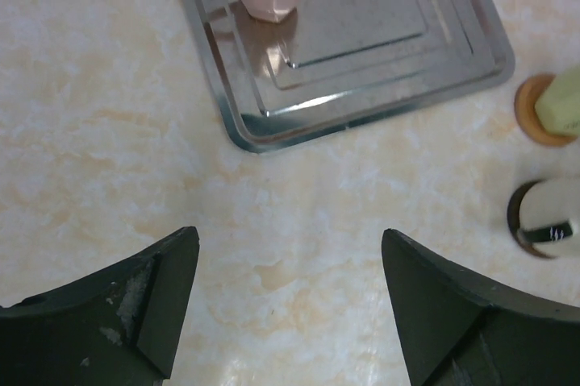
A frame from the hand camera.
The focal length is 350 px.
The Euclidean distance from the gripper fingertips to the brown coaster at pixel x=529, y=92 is forty-one centimetres.
